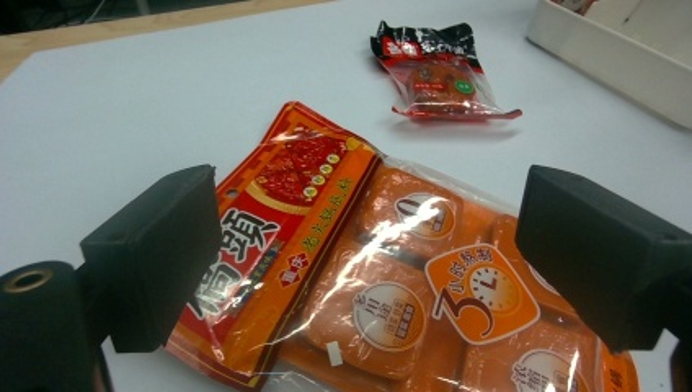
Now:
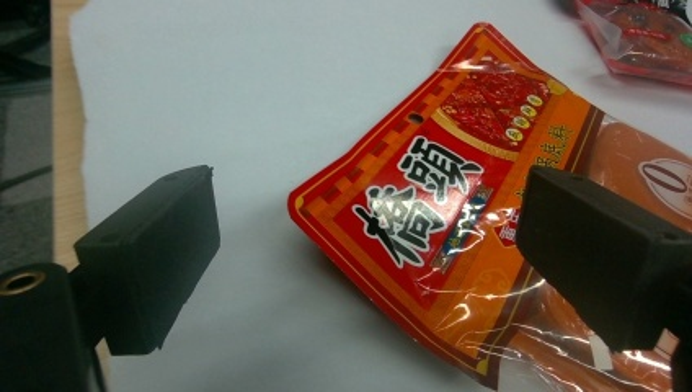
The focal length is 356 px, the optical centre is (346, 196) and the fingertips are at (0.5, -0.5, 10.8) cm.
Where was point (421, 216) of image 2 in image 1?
[223, 275]
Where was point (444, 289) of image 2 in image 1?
[232, 329]
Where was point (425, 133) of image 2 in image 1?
[237, 204]
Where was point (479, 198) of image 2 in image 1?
[271, 251]
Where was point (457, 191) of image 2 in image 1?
[255, 249]
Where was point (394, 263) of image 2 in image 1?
[195, 317]
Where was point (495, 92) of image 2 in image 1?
[303, 157]
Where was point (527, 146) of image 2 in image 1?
[319, 199]
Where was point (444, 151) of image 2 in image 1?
[250, 217]
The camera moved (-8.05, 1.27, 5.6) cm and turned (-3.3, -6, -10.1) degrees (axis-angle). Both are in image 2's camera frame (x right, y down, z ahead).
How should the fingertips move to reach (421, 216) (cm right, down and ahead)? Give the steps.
Same point in image 1: (223, 275)
Lens distortion: small
Without the rotation = (223, 275) rotated by (3.3, 6, 10.1) degrees = (255, 233)
Disparity in x = 255 − 421 = -166 px
Pixels from centre = 255 − 346 = -91 px
Depth = (focal length × move right − pixels from centre × move ahead) / disparity = (356 × (-8.05) − (-91) × 5.6) / (-166) = (-2865.8 − (-509.6)) / (-166) = -2356.2 / (-166) = 14.2 cm
Right of the camera = (x − centre x) × depth / focal length = (421 − 346) × 14.2 / 356 = 3.0 cm
Down from the camera = (y − centre y) × depth / focal length = (216 − 196) × 14.2 / 356 = 0.8 cm
From the fingertips = (right, down, depth) − fingertips = (3.0, 0.8, 14.2) − (0.5, -0.5, 10.8) = (2.5, 1.3, 3.4) cm
Is that point where the fingertips would close? no
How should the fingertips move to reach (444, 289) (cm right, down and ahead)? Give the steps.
Same point in image 1: (232, 329)
Lens distortion: small
Without the rotation = (232, 329) rotated by (3.3, 6, 10.1) degrees = (255, 285)
Disparity in x = 255 − 444 = -189 px
Pixels from centre = 255 − 346 = -91 px
Depth = (focal length × move right − pixels from centre × move ahead) / disparity = (356 × (-8.05) − (-91) × 5.6) / (-189) = (-2865.8 − (-509.6)) / (-189) = -2356.2 / (-189) = 12.5 cm
Right of the camera = (x − centre x) × depth / focal length = (444 − 346) × 12.5 / 356 = 3.4 cm
Down from the camera = (y − centre y) × depth / focal length = (289 − 196) × 12.5 / 356 = 3.3 cm
From the fingertips = (right, down, depth) − fingertips = (3.4, 3.3, 12.5) − (0.5, -0.5, 10.8) = (2.9, 3.8, 1.7) cm
Is that point where the fingertips would close? no
